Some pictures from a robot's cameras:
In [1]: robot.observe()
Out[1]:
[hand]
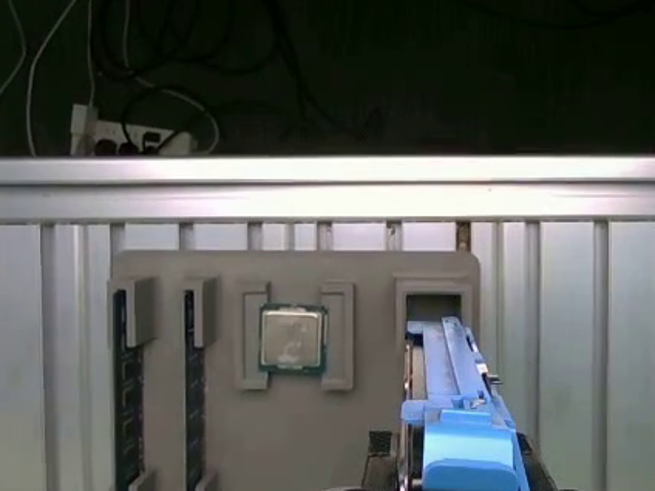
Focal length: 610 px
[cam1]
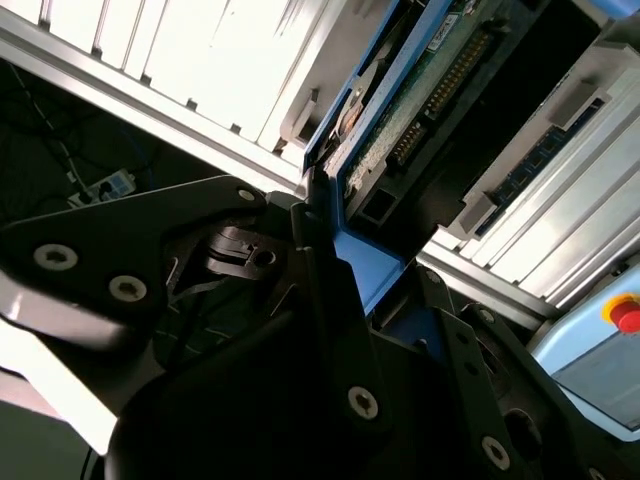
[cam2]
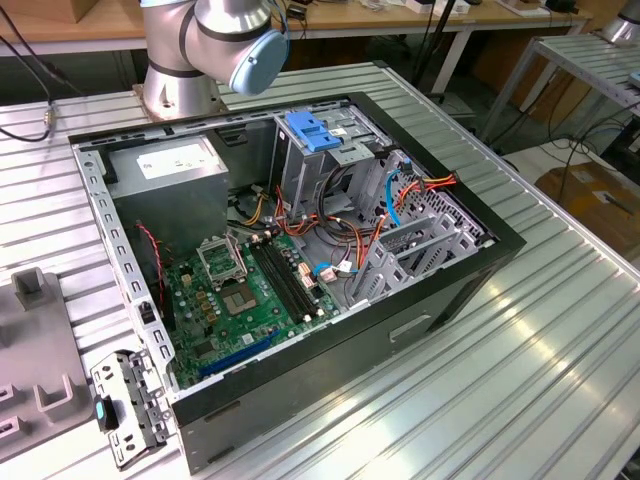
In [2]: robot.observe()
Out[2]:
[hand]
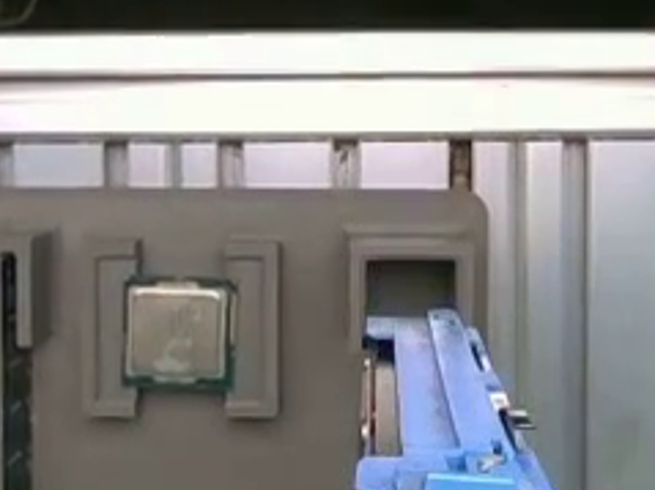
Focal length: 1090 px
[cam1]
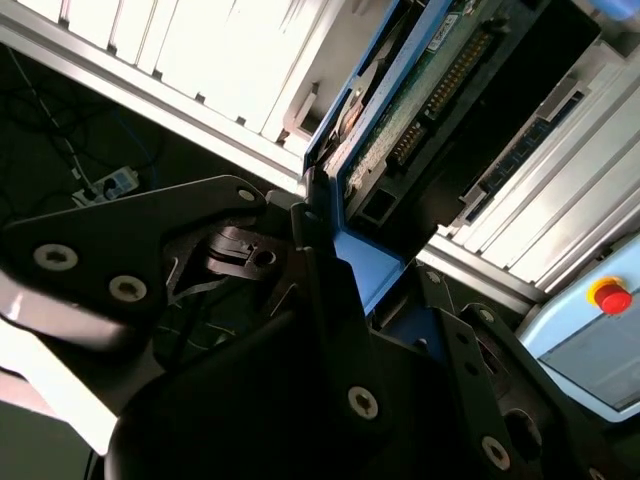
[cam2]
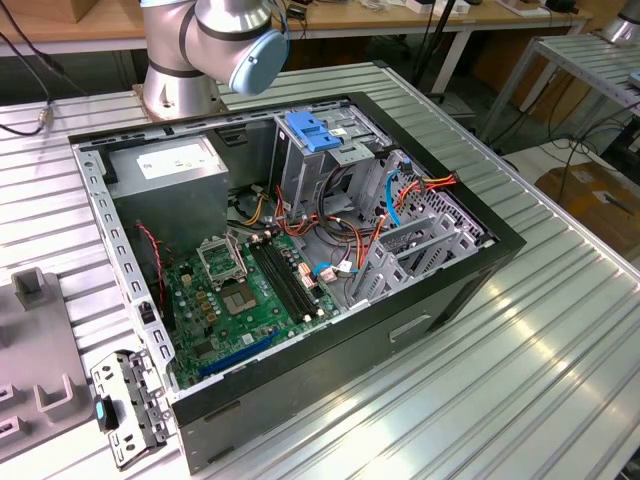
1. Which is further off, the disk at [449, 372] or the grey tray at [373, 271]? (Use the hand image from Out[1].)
the grey tray
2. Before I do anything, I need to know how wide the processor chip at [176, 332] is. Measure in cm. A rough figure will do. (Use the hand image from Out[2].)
approximately 4 cm
